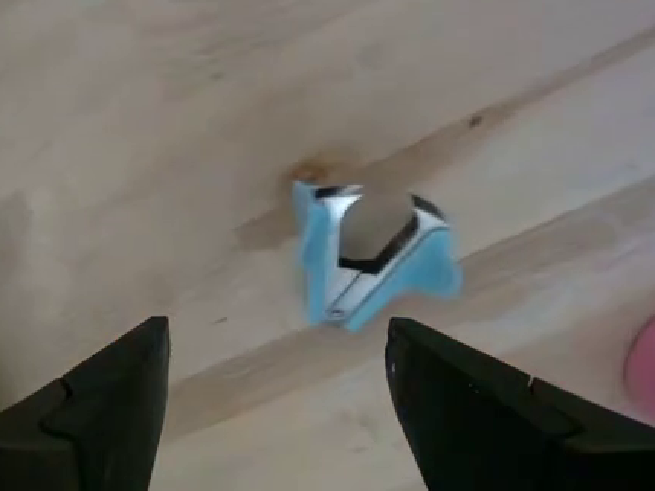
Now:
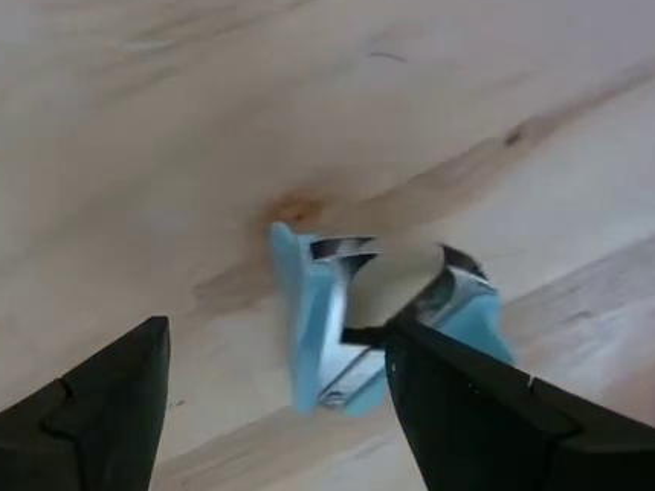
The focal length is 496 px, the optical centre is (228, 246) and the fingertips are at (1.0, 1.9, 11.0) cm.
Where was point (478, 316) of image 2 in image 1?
[437, 246]
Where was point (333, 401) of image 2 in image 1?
[336, 318]
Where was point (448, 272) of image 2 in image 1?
[414, 214]
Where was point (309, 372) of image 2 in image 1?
[317, 295]
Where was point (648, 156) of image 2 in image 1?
[588, 136]
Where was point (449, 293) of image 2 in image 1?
[416, 229]
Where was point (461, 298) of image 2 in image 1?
[424, 232]
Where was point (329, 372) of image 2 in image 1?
[331, 294]
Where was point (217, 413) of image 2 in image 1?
[250, 330]
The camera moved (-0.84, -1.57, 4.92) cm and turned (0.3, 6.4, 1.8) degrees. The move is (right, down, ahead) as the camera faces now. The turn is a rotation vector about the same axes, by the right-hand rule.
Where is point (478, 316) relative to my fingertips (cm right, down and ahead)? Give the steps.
Same point in image 1: (437, 246)
Lens distortion: small
Without the rotation = (437, 246) rotated by (-0.3, -6.4, -1.8) degrees = (374, 243)
Disparity in x = 374 - 478 = -104 px
Pixels from centre = 374 - 228 = 146 px
Depth = (focal length * move right - pixels from centre * move ahead) / disparity = (496 * (-0.84) - 146 * 4.92) / (-104) = (-416.64 - 718.32) / (-104) = -1134.96 / (-104) = 10.9 cm
Right of the camera = (x - centre x) * depth / focal length = (478 - 228) * 10.9 / 496 = 5.5 cm
Down from the camera = (y - centre y) * depth / focal length = (316 - 246) * 10.9 / 496 = 1.5 cm
Offset = (right, down, depth) - fingertips = (5.5, 1.5, 10.9) - (1.0, 1.9, 11.0) = (4.5, -0.4, -0.1) cm
Is that point where the fingertips would close? maybe
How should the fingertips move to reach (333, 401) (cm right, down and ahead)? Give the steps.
Same point in image 1: (336, 318)
Lens distortion: small
Without the rotation = (336, 318) rotated by (-0.3, -6.4, -1.8) degrees = (281, 317)
Disparity in y = 317 - 401 = -84 px
Pixels from centre = 317 - 246 = 71 px
Depth = (focal length * move down - pixels from centre * move ahead) / disparity = (496 * (-1.57) - 71 * 4.92) / (-84) = (-778.72 - 349.32) / (-84) = -1128.04 / (-84) = 13.4 cm
Right of the camera = (x - centre x) * depth / focal length = (333 - 228) * 13.4 / 496 = 2.8 cm
Down from the camera = (y - centre y) * depth / focal length = (401 - 246) * 13.4 / 496 = 4.2 cm
Offset = (right, down, depth) - fingertips = (2.8, 4.2, 13.4) - (1.0, 1.9, 11.0) = (1.8, 2.3, 2.4) cm
Is that point where the fingertips would close? no
